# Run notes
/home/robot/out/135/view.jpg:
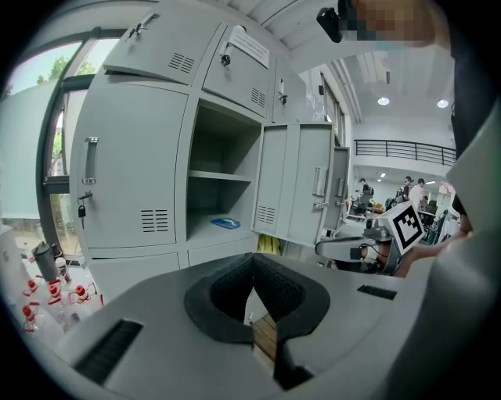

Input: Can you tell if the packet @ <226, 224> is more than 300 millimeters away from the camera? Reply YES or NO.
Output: YES
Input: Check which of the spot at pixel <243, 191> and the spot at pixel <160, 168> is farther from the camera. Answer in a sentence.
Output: Comparing the spot at pixel <160, 168> and the spot at pixel <243, 191>, the more distant object is the spot at pixel <243, 191>.
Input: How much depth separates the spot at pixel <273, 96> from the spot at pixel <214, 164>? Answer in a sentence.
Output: The range offset of the spot at pixel <214, 164> beyond the spot at pixel <273, 96> is 318 millimeters.
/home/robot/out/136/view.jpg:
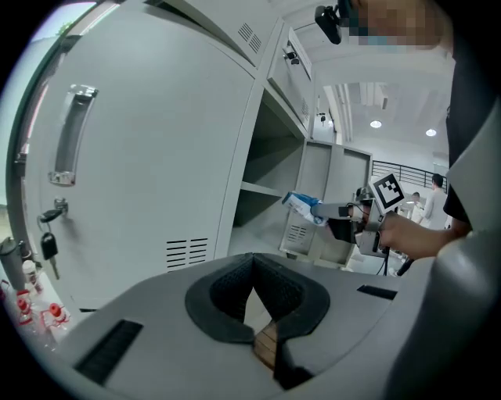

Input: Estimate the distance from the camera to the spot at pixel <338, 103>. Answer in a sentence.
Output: The camera is separated from the spot at pixel <338, 103> by 2951 millimeters.
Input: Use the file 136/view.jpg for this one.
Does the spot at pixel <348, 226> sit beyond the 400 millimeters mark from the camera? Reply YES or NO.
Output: NO
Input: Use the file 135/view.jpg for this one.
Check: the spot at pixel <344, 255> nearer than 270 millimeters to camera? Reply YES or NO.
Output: YES
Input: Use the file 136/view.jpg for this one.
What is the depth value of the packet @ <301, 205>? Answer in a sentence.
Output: Measured from the camera, the packet @ <301, 205> is 254 millimeters away.
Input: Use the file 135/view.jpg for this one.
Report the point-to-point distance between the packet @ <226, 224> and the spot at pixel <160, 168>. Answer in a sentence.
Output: The packet @ <226, 224> and the spot at pixel <160, 168> sit about 309 millimeters from each other.
